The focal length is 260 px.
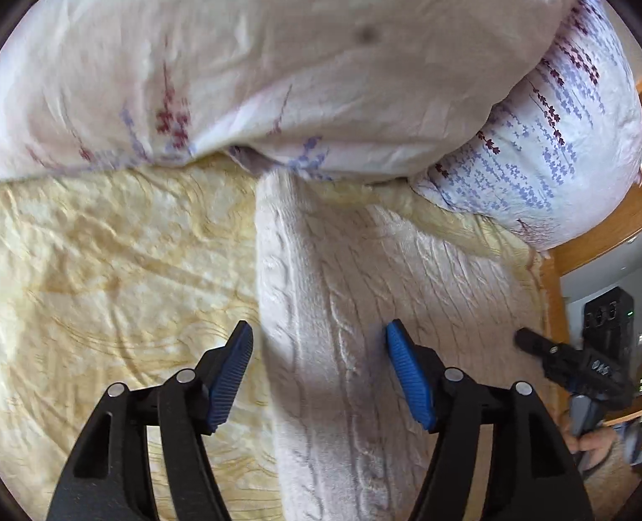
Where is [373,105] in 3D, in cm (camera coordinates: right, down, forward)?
(2.9, -8.6, 12.1)

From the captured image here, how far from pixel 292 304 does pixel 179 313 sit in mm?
72

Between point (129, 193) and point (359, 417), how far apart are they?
192 mm

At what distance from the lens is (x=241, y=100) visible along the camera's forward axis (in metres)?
0.10

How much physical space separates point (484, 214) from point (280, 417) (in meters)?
0.30

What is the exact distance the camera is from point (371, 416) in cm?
9.6

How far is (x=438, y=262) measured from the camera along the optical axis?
0.584 ft

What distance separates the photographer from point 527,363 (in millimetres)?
161

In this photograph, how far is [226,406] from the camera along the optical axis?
7.1cm

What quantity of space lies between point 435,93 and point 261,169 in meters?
0.12

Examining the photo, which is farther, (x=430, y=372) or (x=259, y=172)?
(x=259, y=172)

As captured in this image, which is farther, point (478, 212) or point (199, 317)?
point (478, 212)

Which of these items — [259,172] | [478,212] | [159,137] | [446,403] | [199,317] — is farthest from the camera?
[478,212]

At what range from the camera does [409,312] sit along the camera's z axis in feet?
0.45

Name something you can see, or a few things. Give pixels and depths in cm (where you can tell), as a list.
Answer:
- floral duvet [279,81]: 9.1 cm
- cable-knit cream sweater [343,323]

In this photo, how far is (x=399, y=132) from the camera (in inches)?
5.81

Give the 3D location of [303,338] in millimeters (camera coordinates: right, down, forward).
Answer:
(-7, 33, 104)

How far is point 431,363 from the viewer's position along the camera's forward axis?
0.08 m
